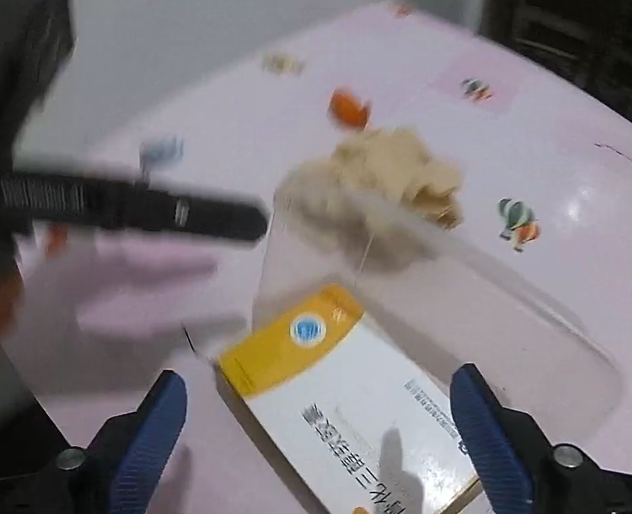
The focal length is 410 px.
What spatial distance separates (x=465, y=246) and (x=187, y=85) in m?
0.379

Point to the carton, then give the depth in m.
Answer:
(354, 431), 0.171 m

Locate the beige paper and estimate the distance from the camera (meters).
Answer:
(387, 175), 0.257 meters

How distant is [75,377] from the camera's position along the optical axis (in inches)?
8.21

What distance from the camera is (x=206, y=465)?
0.596ft

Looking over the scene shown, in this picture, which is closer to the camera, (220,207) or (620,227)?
(220,207)

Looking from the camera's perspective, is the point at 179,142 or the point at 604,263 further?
the point at 179,142

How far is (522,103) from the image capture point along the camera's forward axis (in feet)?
1.349

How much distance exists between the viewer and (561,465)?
64 millimetres

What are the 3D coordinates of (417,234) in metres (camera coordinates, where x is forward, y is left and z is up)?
(0.253, -0.063, 0.014)

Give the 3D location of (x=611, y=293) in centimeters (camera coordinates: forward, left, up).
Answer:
(24.5, -21.6, -2.5)

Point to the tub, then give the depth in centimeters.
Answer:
[488, 323], 23.4 centimeters

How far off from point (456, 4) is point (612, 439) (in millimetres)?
1165

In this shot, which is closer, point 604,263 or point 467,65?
point 604,263

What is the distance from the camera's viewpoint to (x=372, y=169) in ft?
0.850

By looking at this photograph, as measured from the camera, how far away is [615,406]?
0.628 feet

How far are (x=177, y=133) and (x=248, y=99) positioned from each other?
0.084m

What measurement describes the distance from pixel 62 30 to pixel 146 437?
17.3 cm

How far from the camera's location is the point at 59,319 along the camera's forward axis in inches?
9.22

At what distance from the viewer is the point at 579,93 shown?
44.8 centimetres
